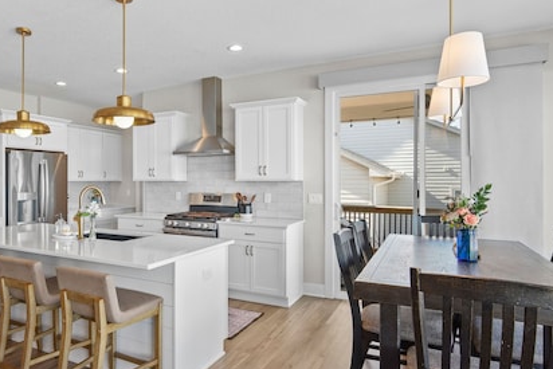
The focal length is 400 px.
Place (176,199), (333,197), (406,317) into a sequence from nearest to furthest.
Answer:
(406,317) < (333,197) < (176,199)

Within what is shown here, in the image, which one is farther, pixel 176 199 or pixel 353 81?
pixel 176 199

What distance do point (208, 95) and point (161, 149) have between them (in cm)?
96

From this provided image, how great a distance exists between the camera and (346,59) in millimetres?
4598

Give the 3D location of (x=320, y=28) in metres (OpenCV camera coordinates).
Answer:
(0.36, -1.36, 3.66)

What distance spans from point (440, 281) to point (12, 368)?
7.88 feet

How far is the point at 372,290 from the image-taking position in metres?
1.88

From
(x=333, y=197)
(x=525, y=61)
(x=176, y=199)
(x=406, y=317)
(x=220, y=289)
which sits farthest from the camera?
(x=176, y=199)

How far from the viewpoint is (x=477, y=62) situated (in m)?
2.45

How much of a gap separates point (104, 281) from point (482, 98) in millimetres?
3683

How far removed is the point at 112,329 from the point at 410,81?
3.68 meters

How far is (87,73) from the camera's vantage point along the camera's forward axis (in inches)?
183

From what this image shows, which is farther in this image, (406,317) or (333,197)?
(333,197)

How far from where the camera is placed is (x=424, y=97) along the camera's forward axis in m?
4.43

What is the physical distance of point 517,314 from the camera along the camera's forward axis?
179 cm

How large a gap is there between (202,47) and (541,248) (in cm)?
361

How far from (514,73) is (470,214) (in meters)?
2.23

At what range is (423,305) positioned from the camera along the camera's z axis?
5.35 ft

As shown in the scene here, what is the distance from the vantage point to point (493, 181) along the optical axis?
13.3 feet

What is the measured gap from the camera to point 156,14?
313cm

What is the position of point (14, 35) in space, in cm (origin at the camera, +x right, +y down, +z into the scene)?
(-235, -134, 334)

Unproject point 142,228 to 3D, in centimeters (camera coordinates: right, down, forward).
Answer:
(-175, 58, 507)

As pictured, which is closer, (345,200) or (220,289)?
(220,289)
